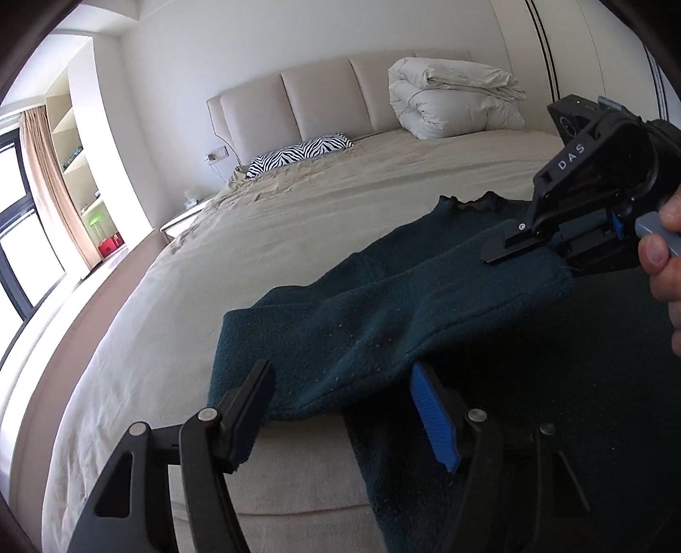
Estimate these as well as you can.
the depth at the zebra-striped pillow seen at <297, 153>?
127.8 cm.
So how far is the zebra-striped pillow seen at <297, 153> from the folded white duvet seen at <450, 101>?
84.7 cm.
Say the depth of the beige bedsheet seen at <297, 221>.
48.5 cm.
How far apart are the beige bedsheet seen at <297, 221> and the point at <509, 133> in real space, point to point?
110.8 cm.
